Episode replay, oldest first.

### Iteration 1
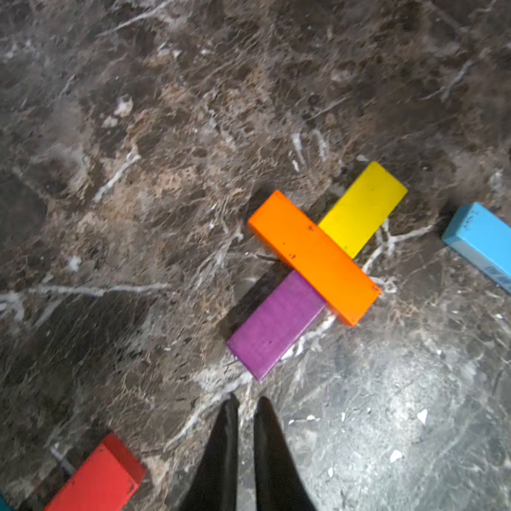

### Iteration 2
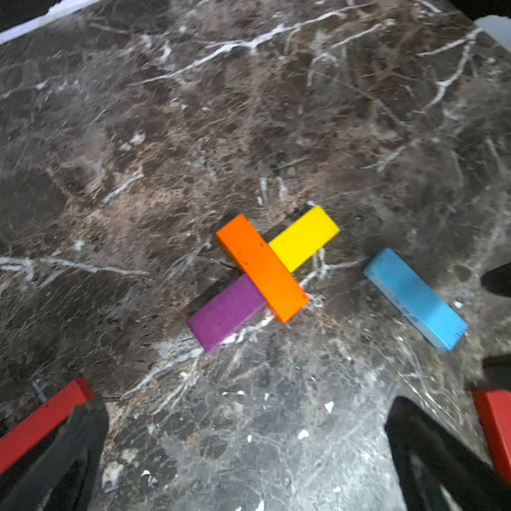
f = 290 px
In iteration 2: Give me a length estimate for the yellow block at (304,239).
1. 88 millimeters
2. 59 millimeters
2
